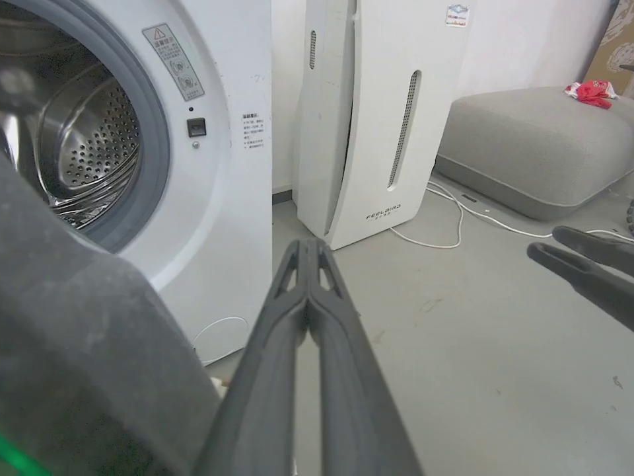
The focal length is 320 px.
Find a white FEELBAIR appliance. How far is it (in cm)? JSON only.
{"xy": [384, 45], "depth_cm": 65.5}
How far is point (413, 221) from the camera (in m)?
1.139
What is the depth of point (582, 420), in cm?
60.1
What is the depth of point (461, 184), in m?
1.365
